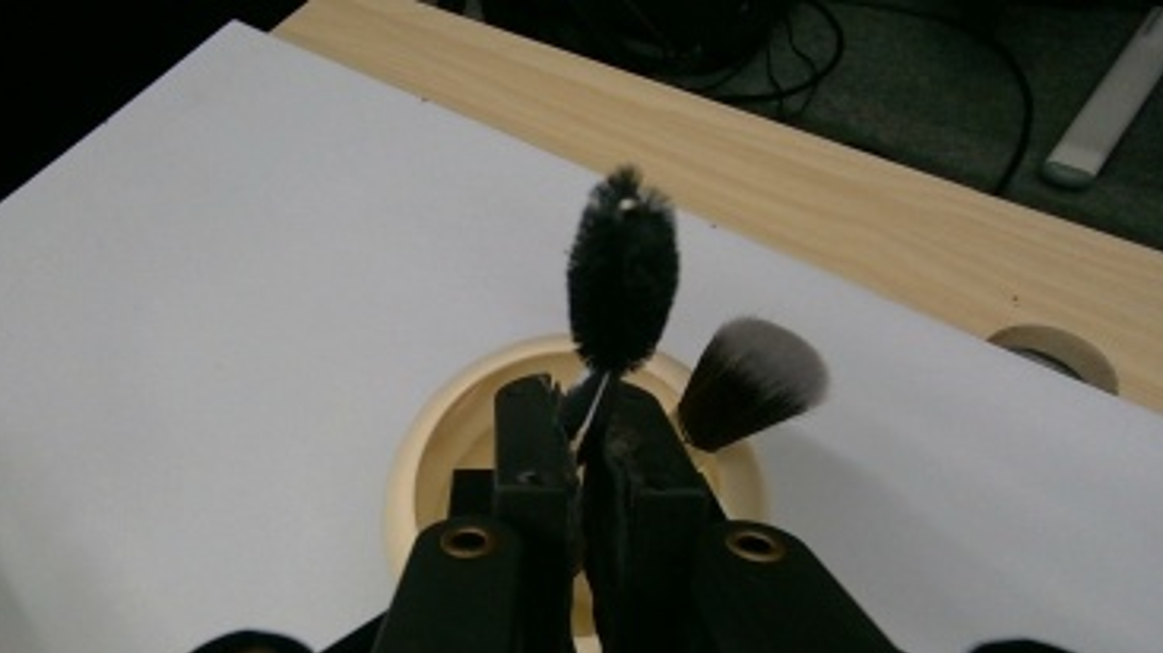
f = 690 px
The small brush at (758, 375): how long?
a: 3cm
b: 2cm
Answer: a
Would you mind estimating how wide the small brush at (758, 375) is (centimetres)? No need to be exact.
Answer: 2cm
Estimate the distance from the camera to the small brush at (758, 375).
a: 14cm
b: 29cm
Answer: a
